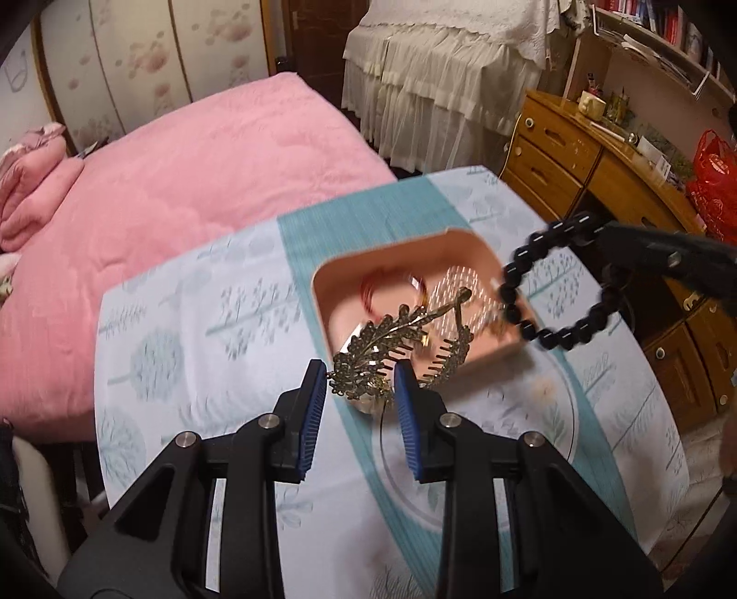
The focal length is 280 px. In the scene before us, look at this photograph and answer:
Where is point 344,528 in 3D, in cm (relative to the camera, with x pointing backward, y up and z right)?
(-16.5, -18.7, -1.3)

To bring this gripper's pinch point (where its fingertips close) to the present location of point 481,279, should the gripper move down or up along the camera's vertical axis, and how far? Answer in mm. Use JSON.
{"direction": "up", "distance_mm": 46}

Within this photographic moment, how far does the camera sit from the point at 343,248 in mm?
324

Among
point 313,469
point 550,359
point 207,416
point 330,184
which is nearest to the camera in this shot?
point 313,469

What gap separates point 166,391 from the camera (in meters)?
0.225

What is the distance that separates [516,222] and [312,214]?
0.286 m

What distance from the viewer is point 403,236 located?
0.334m

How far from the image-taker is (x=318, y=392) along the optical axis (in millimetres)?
100

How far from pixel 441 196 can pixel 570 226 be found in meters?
0.293

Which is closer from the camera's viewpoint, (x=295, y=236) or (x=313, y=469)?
(x=313, y=469)

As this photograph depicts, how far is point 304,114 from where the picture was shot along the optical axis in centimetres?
86.5

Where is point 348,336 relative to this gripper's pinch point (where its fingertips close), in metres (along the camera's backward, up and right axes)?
(-0.131, -0.008, -0.011)

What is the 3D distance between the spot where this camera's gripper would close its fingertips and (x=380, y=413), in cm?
11.5

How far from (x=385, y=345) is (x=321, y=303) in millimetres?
140

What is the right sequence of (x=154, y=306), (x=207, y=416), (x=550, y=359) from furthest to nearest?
(x=154, y=306) → (x=550, y=359) → (x=207, y=416)

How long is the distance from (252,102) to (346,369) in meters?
1.367

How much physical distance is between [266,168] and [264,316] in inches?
20.83

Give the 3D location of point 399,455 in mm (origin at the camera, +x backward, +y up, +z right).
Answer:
(-200, -134, 31)

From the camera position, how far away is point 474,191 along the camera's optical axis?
0.389 metres

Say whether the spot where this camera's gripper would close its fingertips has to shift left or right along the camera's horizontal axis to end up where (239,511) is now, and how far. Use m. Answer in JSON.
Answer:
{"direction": "left", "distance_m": 0.026}

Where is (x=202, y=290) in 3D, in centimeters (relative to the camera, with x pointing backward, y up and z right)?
(-29.5, 0.0, -18.5)

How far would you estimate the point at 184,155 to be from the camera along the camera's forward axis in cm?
77.5

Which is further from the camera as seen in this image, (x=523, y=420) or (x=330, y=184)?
(x=330, y=184)

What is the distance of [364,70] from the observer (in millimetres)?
1381

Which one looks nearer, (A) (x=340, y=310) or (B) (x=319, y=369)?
(B) (x=319, y=369)

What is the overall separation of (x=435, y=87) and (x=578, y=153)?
0.665 metres

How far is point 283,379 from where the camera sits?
0.239 metres
